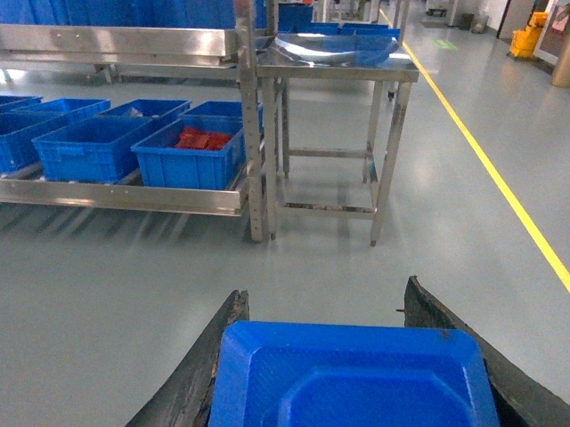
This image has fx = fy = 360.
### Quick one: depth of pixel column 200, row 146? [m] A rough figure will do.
Approximately 1.59 m

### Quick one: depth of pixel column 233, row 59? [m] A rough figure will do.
Approximately 1.15 m

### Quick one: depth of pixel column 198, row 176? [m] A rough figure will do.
Approximately 1.34 m

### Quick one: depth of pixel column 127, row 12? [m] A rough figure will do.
Approximately 1.45 m

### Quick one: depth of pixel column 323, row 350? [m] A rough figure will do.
Approximately 0.06 m

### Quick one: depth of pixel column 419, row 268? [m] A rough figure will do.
Approximately 1.55 m

